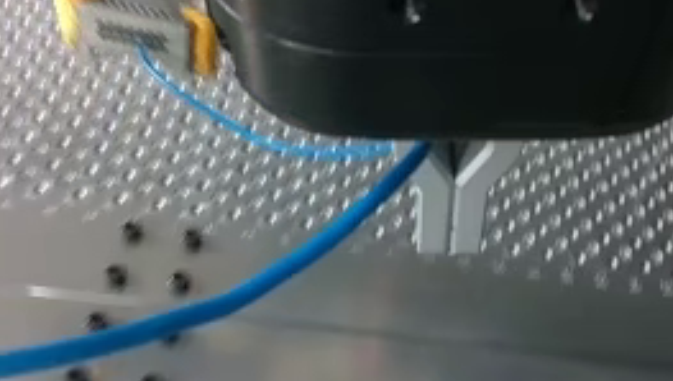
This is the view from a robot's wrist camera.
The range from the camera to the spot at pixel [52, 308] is 0.364 m.
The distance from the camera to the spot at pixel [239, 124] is 0.492 m.
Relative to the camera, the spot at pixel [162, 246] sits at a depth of 0.402 m.
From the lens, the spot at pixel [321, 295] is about 0.392 m away.
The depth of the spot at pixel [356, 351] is 0.369 m.
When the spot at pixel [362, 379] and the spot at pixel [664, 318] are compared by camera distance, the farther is the spot at pixel [664, 318].
